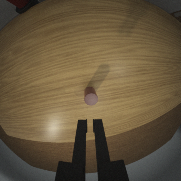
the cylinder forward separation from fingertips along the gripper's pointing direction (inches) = 3.1
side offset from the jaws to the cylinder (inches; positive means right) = 0.1
